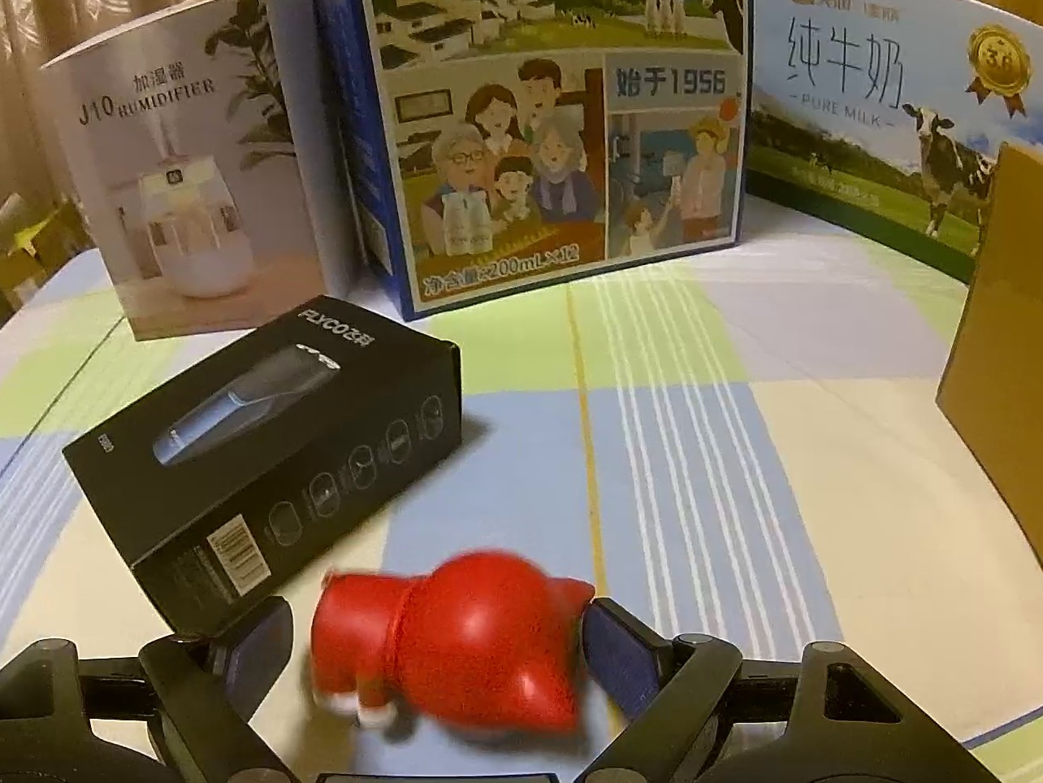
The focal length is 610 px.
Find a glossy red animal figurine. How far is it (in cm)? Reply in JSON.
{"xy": [476, 643], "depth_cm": 12.9}
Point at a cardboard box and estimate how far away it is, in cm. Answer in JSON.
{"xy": [259, 455], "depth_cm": 17.8}
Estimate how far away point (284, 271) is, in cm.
30.0
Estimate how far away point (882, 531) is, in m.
0.176
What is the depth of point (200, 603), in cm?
17.3
